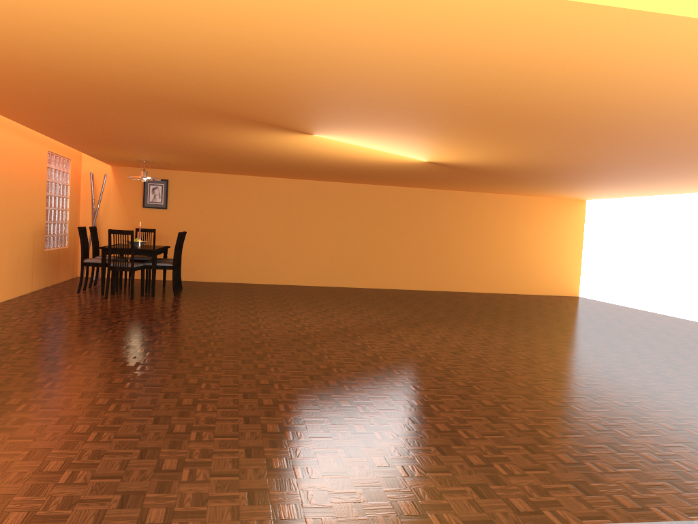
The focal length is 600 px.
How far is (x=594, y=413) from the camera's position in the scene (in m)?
3.39

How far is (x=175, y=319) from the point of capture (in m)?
5.77

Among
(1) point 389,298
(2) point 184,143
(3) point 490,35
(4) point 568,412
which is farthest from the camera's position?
(1) point 389,298

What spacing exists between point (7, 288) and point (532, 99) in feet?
18.5

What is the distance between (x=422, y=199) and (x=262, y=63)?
745 centimetres

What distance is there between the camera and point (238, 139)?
5532 millimetres

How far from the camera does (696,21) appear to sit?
80.1 inches

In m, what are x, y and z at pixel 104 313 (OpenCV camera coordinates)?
(-2.38, 0.50, 5.89)

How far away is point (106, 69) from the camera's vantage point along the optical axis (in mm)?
3168

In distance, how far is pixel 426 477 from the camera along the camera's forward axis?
236cm

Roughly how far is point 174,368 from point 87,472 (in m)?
1.66

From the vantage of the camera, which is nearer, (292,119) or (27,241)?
(292,119)

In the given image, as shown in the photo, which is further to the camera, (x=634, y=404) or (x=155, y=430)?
(x=634, y=404)

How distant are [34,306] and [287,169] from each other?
3.56m

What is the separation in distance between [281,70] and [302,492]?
6.44 ft

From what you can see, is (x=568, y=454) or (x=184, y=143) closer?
(x=568, y=454)

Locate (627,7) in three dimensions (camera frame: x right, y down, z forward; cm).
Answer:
(90, -82, 196)

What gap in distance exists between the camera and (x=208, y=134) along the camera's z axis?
17.4 feet

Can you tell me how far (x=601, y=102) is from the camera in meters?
3.28

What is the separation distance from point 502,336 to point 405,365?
1.91 m

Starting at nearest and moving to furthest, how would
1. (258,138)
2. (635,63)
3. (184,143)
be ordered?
(635,63) < (258,138) < (184,143)

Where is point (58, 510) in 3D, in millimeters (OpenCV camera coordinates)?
(-930, 794, 1937)

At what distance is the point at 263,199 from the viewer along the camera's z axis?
381 inches
